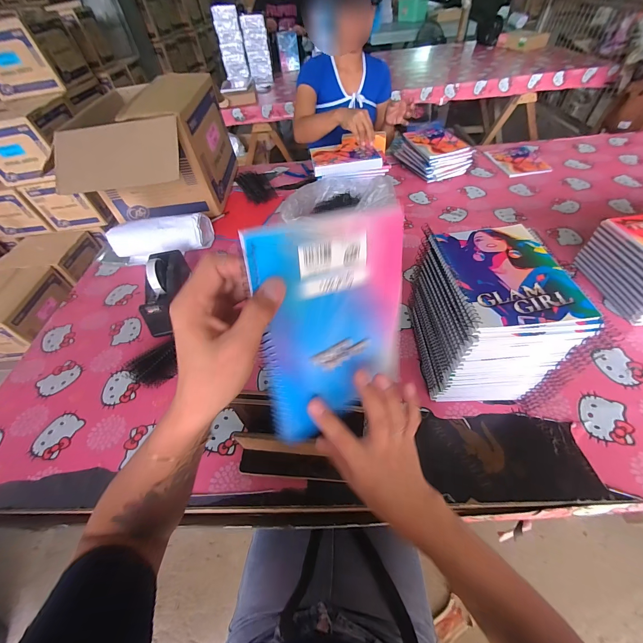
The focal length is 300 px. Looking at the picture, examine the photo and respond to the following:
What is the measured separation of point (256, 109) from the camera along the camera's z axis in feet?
6.62

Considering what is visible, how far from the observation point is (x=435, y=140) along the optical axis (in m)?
1.06

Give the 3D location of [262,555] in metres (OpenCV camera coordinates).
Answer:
(-0.114, 0.449, 0.573)

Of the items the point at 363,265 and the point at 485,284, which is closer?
the point at 363,265

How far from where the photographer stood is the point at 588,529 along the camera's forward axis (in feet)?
3.61

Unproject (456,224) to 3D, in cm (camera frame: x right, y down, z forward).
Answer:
(39.9, -28.6, 88.1)

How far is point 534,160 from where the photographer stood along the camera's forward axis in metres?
1.10

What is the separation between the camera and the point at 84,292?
0.83 meters

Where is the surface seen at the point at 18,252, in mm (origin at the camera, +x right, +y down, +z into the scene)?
(-2088, -479, 2055)

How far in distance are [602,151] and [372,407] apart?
1.48 m

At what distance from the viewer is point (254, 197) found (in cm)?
107.7

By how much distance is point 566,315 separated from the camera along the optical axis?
1.195 feet

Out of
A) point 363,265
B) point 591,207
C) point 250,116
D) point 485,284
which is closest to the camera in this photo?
point 363,265

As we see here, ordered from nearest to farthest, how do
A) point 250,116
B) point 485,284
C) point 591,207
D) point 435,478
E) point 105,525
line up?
point 105,525, point 485,284, point 435,478, point 591,207, point 250,116

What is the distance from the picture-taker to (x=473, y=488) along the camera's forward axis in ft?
1.47

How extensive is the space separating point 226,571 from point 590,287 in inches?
56.86

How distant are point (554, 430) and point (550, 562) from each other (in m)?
1.02

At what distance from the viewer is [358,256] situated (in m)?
0.25

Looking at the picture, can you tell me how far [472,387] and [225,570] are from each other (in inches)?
46.11

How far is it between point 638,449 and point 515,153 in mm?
1101

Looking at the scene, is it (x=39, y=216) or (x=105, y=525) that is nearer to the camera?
(x=105, y=525)

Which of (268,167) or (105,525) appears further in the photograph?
(268,167)

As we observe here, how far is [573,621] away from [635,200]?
1.38 m
